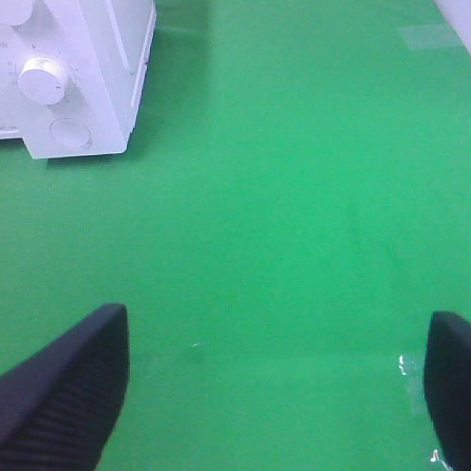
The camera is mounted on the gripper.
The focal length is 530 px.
> If I poke the round button near [72, 133] on its right side, will it slide toward the centre of the photo?
1) yes
2) no
2)
> Suppose a half-photo thumbnail must include the round button near [72, 133]. Which half, right or left, should it show?
1) left
2) right
1)
